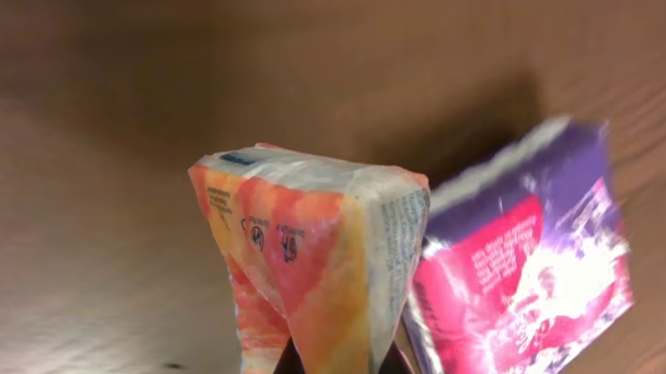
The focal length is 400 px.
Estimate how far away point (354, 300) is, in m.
0.070
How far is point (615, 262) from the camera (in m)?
0.224
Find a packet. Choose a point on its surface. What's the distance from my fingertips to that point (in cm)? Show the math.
Where the fingertips would meet: at (331, 367), depth: about 9.5 cm
Packet: at (518, 293), depth: about 18.7 cm
Forward = object depth - fingertip depth = 18.7 - 9.5 = 9.2 cm
Right of the fingertips: about 8.7 cm
Down from the fingertips: about 0.0 cm
Total distance = sqrt(forward^2 + right^2 + down^2) = sqrt(9.2^2 + 8.7^2 + 0.0^2) = 12.7 cm
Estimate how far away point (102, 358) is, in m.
0.163
